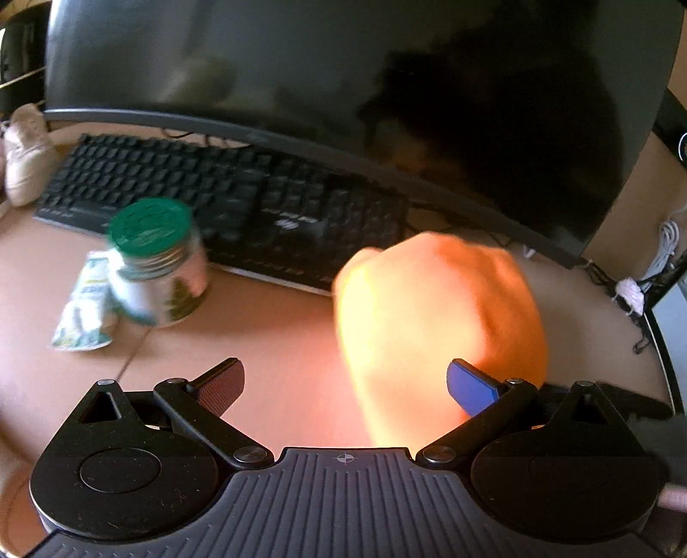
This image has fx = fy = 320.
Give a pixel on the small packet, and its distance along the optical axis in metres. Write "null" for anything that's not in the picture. 86,309, 0.198m
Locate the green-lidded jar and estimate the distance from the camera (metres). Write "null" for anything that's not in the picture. 157,262, 0.179m
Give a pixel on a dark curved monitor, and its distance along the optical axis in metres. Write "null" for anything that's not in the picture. 344,77, 0.231m
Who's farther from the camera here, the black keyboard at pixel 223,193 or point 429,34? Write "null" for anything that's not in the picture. the black keyboard at pixel 223,193
